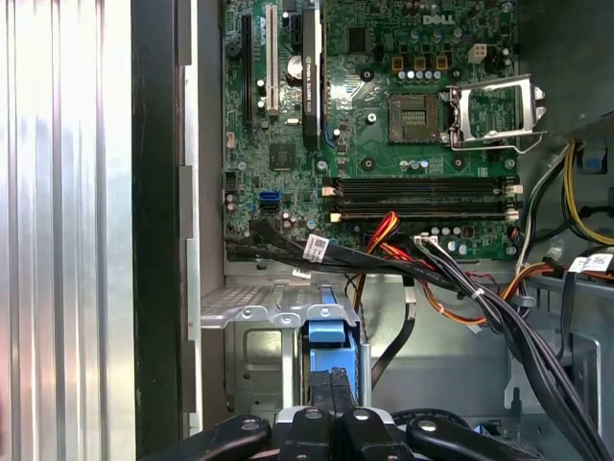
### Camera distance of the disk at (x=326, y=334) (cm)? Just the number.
17.1

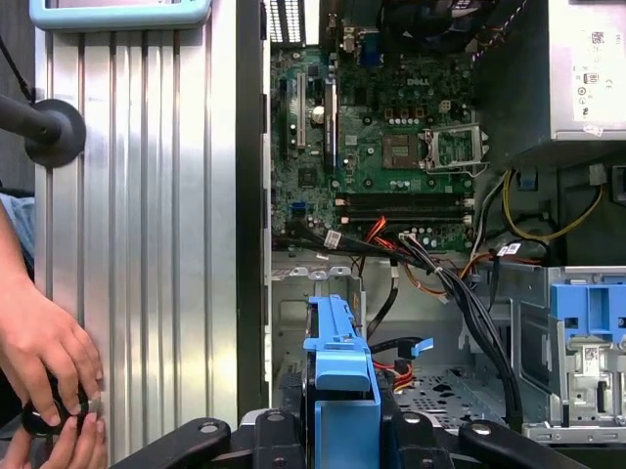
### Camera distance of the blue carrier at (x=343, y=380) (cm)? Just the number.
12.1

